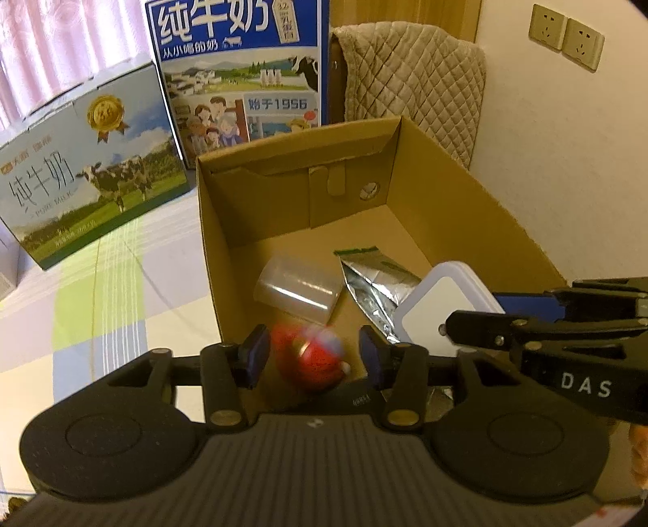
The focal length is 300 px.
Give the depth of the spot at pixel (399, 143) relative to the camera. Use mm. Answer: About 303 mm.
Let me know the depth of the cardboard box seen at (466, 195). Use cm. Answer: About 23.3 cm.
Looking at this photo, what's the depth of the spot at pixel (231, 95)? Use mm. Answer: About 336 mm.
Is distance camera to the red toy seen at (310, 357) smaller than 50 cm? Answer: Yes.
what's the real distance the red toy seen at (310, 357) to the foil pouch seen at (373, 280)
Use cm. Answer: About 8.5 cm.
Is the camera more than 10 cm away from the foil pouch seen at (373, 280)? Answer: Yes.
